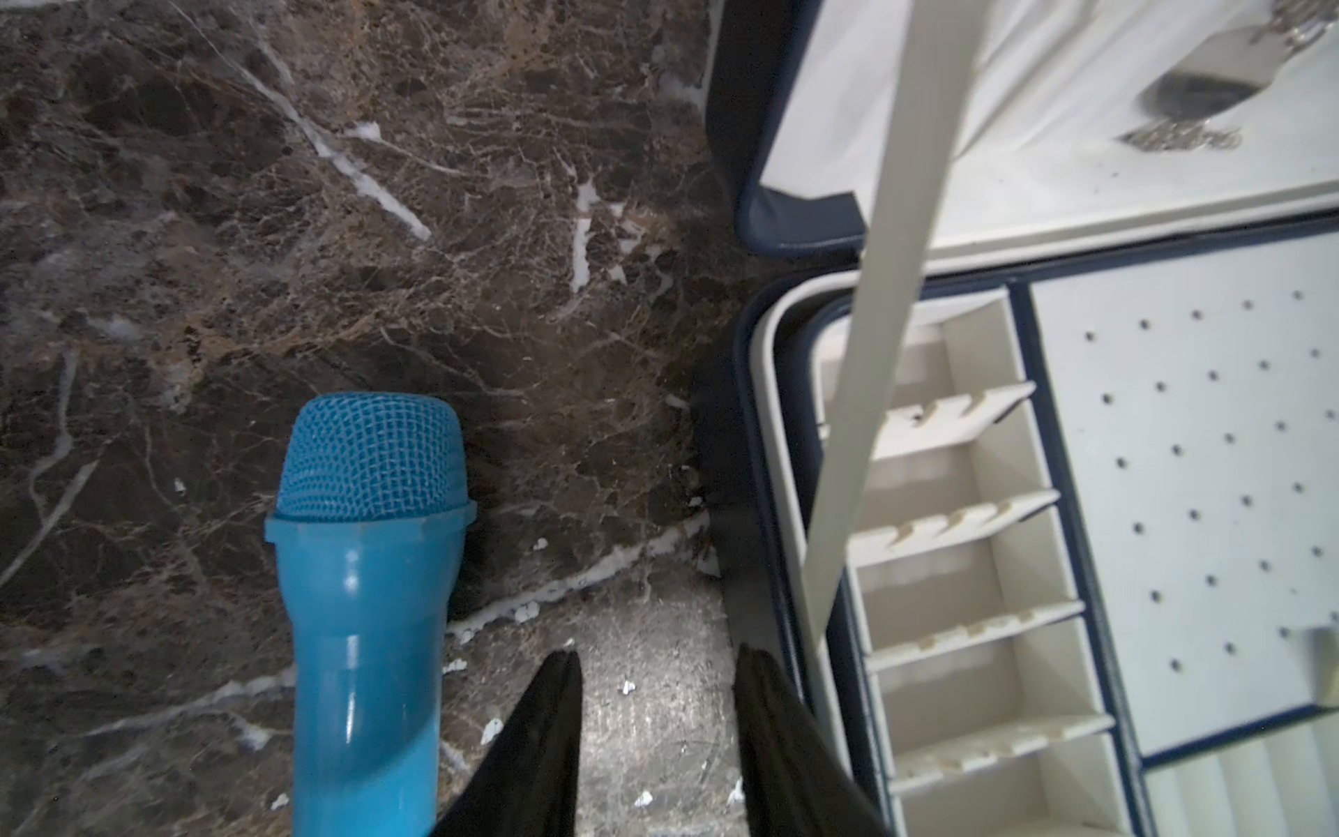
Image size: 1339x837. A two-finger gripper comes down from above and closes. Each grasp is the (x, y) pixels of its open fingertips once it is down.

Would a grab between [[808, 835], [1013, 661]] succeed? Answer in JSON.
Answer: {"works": false, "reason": "misses"}

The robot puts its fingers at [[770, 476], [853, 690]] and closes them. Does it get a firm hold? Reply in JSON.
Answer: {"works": false, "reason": "slips"}

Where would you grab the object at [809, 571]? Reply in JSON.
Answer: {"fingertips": [[752, 610], [874, 589]]}

